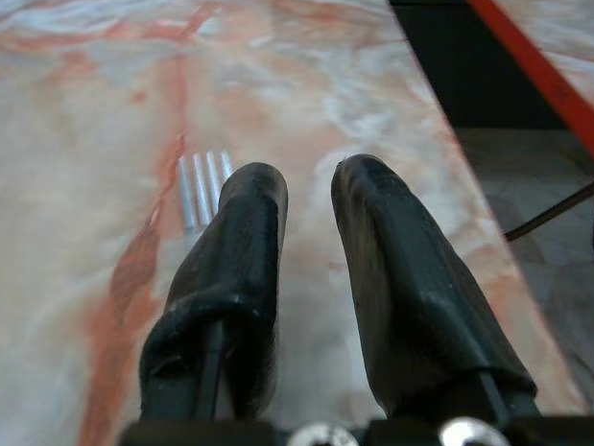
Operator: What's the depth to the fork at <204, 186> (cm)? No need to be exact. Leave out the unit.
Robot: 17
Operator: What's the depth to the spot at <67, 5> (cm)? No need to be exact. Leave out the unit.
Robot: 36
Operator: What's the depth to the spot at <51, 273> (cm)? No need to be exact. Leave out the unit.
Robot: 14
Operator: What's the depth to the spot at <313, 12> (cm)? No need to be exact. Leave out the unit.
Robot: 34
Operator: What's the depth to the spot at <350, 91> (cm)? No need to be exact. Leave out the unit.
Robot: 24
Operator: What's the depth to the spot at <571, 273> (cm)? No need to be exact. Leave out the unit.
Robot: 102
